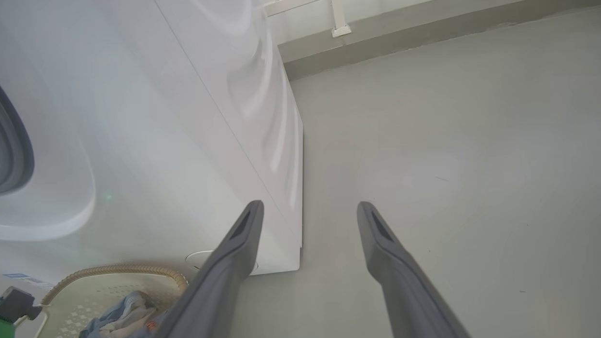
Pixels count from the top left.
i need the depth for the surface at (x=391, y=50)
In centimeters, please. 90.4 cm.
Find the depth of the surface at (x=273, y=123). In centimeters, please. 41.1 cm.
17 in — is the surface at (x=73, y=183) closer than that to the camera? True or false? True.
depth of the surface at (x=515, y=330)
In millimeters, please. 274 mm.
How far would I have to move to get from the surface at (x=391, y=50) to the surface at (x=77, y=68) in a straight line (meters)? 0.966 m.
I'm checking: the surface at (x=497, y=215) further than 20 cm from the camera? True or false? True.
